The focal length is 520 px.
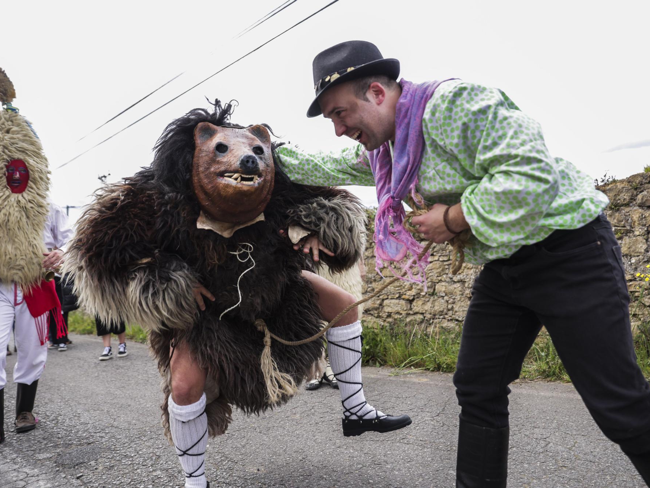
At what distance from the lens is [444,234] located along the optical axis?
1.78 meters

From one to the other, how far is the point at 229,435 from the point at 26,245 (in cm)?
214

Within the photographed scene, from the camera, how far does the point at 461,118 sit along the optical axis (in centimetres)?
170

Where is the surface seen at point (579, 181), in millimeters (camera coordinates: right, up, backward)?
(914, 223, -1826)

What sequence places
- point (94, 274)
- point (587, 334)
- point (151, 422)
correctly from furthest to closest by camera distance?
point (151, 422) > point (94, 274) > point (587, 334)

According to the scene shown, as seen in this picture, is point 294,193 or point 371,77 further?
point 294,193

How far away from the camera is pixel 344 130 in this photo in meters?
2.01

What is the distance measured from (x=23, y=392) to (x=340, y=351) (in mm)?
2896

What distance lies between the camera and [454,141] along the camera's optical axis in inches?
68.1

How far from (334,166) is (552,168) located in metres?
1.11

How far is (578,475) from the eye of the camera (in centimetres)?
253

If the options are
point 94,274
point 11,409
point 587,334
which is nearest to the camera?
point 587,334

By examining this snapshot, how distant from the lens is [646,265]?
4.72 meters

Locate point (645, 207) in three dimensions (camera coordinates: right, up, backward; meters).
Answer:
(3.02, 0.35, -4.78)

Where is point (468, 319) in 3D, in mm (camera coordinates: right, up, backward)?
(583, -307, -2083)

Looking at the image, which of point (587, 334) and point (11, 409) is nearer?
point (587, 334)

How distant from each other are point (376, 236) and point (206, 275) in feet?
2.64

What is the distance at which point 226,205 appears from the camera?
90.3 inches

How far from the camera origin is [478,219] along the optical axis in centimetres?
164

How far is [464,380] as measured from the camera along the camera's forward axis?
2.02 m

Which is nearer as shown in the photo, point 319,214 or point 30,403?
point 319,214

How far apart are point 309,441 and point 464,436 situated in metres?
1.55

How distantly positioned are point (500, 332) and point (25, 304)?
3.69m
